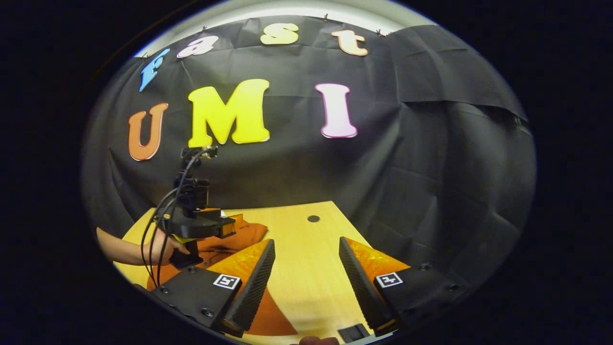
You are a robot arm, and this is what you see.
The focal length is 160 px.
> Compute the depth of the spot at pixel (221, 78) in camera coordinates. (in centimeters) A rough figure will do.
45
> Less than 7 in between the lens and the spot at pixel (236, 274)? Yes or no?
yes
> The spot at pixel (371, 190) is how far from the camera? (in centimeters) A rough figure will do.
82
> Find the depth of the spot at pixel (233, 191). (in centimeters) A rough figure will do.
64
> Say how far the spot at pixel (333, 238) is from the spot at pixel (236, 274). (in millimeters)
480
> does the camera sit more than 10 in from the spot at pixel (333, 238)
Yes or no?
yes
